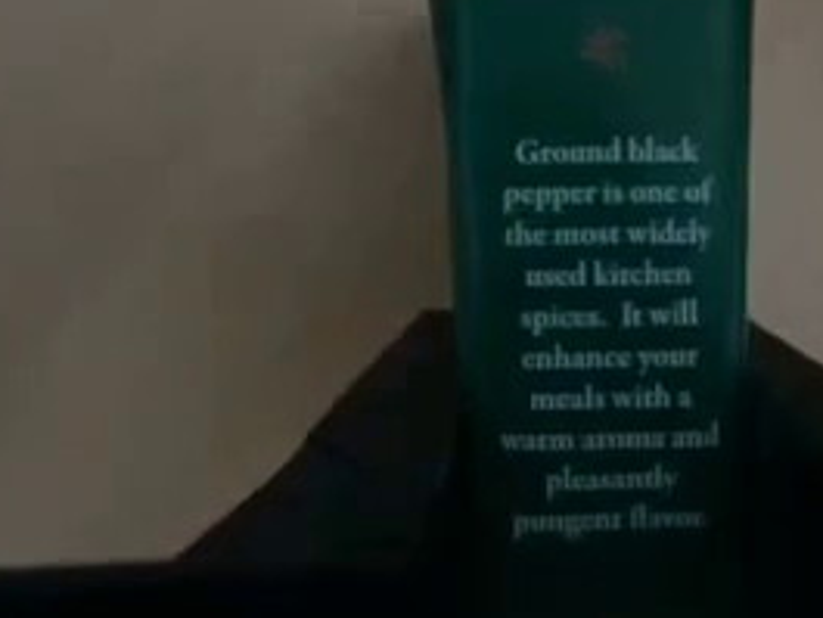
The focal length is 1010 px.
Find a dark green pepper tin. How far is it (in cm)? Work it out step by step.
Pixel: (591, 209)
Edges: (456, 289), (748, 286)
Apparent span = √((748 - 456)² + (289 - 286)²) = 292 px
True span ≈ 2.5 cm
Depth = focal length × true span / apparent span = 1010 × 2.5 / 292 = 8.6 cm
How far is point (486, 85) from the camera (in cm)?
8.4
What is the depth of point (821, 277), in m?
0.166
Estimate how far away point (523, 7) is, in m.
0.084
